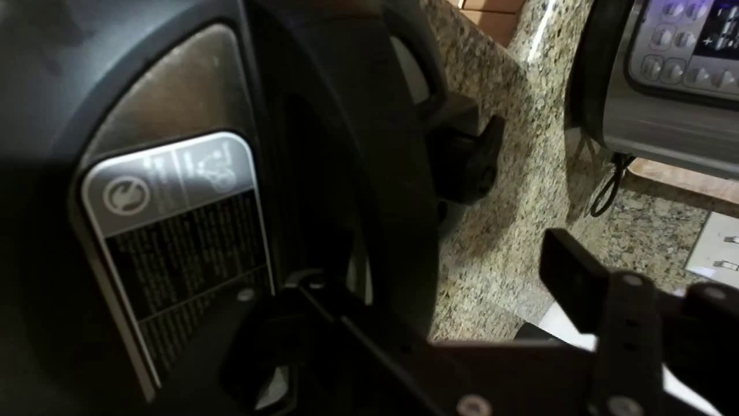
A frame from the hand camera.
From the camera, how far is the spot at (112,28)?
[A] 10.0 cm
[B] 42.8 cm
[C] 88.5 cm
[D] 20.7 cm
A
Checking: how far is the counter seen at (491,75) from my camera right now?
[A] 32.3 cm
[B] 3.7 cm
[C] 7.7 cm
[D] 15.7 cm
A
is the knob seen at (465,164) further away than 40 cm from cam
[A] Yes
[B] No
B
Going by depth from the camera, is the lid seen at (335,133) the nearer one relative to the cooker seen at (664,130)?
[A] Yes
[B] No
A
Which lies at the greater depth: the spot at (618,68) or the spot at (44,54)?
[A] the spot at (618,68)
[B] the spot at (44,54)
A
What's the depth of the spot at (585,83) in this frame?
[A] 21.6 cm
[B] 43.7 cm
B
